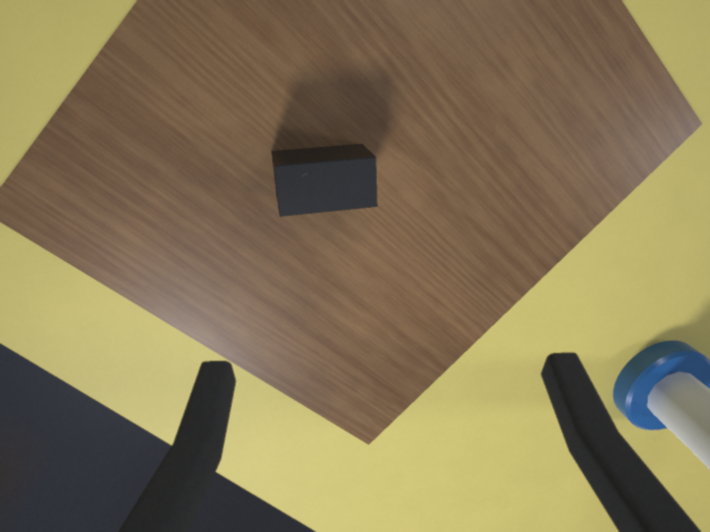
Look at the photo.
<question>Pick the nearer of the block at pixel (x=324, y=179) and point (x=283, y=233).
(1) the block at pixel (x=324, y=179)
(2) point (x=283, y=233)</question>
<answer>(1) the block at pixel (x=324, y=179)</answer>
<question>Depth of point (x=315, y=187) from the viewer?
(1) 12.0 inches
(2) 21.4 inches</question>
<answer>(1) 12.0 inches</answer>
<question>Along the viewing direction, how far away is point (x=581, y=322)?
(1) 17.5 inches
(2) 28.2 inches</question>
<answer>(1) 17.5 inches</answer>
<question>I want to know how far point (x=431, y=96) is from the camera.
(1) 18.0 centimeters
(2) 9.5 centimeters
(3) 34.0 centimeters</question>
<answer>(3) 34.0 centimeters</answer>
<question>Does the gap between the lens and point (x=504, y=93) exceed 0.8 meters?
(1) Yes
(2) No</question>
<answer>(2) No</answer>
